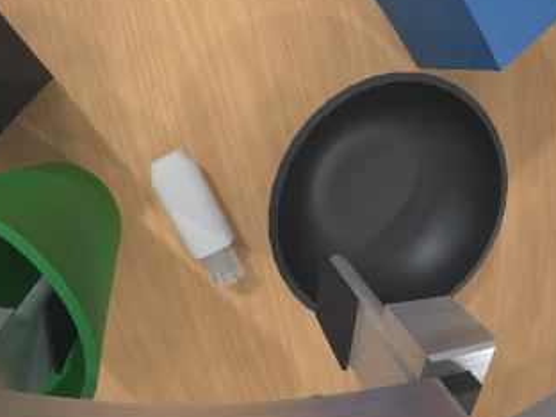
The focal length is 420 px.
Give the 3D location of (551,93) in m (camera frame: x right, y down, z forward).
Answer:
(0.133, -0.049, 0.169)

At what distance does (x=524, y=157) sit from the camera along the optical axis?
176 millimetres

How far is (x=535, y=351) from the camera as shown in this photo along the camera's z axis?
221 mm

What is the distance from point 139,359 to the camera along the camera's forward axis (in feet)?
0.580

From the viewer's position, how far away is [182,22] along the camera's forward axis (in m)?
0.135

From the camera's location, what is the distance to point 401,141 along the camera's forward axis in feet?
0.520

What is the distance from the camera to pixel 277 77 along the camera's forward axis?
147 millimetres

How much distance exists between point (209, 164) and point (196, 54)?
4.1 centimetres

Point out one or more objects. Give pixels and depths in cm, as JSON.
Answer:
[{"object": "bowl", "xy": [391, 189], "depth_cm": 16.4}, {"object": "plug", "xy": [196, 216], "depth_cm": 14.6}]

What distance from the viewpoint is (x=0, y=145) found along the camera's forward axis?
138 millimetres

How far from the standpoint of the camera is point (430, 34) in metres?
0.127

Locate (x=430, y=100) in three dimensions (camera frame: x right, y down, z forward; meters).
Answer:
(0.055, -0.037, 0.141)
